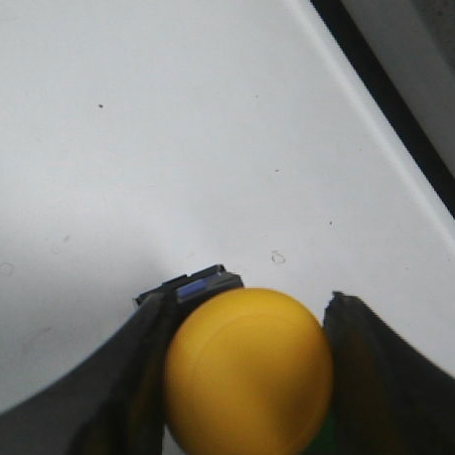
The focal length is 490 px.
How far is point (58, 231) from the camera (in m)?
0.205
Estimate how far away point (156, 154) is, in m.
0.229
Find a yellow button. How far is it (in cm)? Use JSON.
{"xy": [249, 365], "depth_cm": 10.3}
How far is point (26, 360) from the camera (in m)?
0.196
